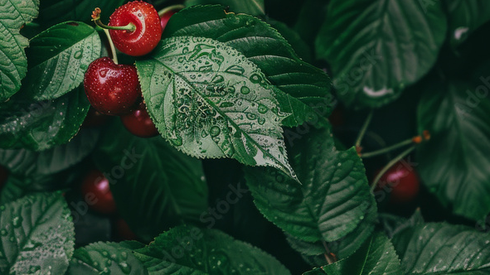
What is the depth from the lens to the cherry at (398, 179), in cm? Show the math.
Edges: (413, 168), (389, 197)
Real size across the line of sight ≈ 1.8 cm
Apparent size = √((413 − 389)² + (197 − 168)²) = 38 px
Focal length ≈ 1120 px
Depth = focal length × real size / apparent size = 1120 × 1.8 / 38 = 53.1 cm
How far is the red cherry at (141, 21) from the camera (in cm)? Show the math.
Edges: (135, 0), (135, 56)
Real size across the line of sight ≈ 2.3 cm
Apparent size = 56 − 0 = 56 px
Depth = focal length × real size / apparent size = 1120 × 2.3 / 56 = 46.0 cm
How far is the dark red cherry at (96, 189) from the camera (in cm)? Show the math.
Edges: (92, 170), (106, 215)
Real size across the line of sight ≈ 2.2 cm
Apparent size = √((106 − 92)² + (215 − 170)²) = 47 px
Depth = focal length × real size / apparent size = 1120 × 2.2 / 47 = 52.4 cm
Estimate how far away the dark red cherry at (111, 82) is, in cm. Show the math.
Edges: (111, 58), (111, 115)
Real size across the line of sight ≈ 2.3 cm
Apparent size = 115 − 58 = 57 px
Depth = focal length × real size / apparent size = 1120 × 2.3 / 57 = 45.2 cm
